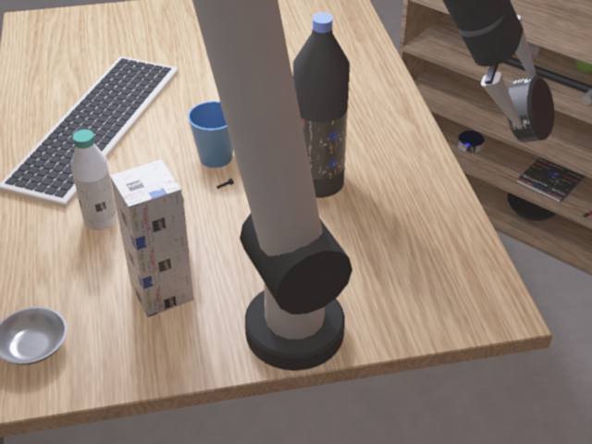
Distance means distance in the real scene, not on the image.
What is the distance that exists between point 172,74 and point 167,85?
0.088ft

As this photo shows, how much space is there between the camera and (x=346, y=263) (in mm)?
1067

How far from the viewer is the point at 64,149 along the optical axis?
1.496 metres

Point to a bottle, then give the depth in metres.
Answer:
(92,183), 1.300 metres

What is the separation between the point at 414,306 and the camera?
1.246m

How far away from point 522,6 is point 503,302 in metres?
1.405

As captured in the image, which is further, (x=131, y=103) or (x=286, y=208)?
(x=131, y=103)

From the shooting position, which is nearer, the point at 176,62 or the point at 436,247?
the point at 436,247

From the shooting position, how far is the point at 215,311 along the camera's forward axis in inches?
48.78

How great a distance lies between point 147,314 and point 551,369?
1.458 metres

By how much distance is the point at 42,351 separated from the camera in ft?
3.868

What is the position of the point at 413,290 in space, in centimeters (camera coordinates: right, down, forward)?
(17.5, 10.3, 126.9)

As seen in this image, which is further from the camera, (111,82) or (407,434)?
(407,434)

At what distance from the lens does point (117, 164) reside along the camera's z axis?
1490 mm

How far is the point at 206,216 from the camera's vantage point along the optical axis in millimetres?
1389

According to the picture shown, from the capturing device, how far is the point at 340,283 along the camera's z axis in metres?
1.088

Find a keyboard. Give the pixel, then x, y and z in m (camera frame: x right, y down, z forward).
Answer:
[96,114], at (-0.369, -0.200, 1.575)

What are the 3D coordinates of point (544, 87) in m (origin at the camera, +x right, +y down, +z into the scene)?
(0.328, -0.178, 1.122)

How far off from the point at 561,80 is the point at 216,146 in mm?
1332
